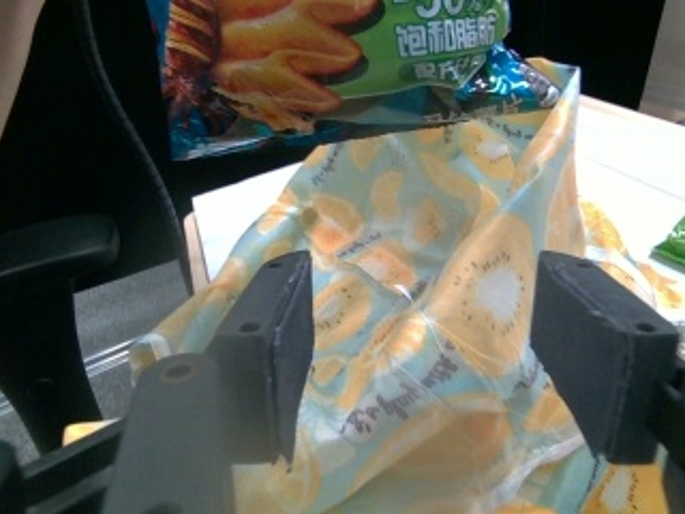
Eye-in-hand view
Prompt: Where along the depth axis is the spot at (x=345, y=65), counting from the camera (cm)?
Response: Around 17.5 cm.

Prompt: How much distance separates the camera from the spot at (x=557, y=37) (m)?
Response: 1.375 m.

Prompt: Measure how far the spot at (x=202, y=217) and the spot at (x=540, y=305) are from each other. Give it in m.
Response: I get 0.496 m.

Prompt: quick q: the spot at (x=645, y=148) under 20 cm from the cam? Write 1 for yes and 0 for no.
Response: 0

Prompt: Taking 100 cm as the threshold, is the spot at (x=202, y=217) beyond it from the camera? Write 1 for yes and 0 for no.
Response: 0

